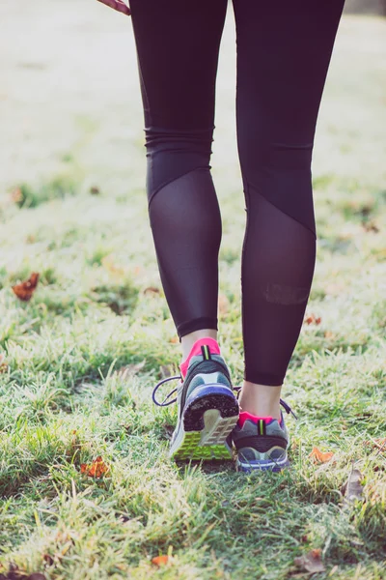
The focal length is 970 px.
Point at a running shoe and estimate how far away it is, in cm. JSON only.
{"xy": [203, 405], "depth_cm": 147.6}
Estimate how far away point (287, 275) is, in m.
1.509
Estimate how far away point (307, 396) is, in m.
1.845
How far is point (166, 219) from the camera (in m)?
1.569
